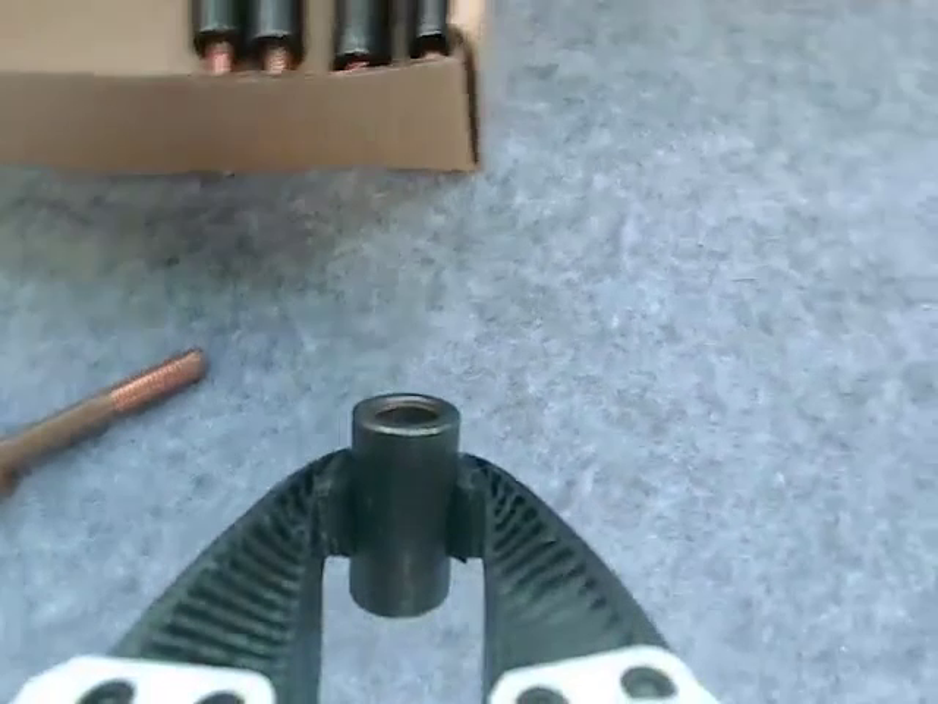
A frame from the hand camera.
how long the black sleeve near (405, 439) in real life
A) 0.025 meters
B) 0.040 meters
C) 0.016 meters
B)
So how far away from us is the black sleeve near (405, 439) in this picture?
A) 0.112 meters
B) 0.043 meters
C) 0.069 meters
A)
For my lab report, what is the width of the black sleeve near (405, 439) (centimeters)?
1.7 centimeters
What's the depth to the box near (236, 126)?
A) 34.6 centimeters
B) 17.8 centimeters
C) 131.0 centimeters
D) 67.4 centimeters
B)
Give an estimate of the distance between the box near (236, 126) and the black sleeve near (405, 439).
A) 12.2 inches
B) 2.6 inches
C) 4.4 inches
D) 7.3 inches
C)
